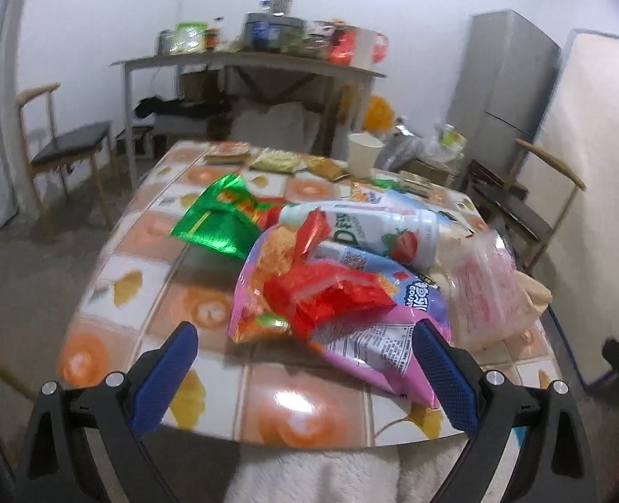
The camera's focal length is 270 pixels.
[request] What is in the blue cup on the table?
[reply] The cup is white, not blue.
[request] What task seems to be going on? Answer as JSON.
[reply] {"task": "picking up or sorting packages on a table"}
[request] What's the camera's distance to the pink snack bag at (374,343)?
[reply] approx. 21.0 cm
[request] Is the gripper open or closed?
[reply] The gripper is open.
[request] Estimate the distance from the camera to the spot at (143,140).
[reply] approx. 141.4 cm
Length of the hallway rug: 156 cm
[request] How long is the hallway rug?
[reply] The hallway rug is 156 cm long.
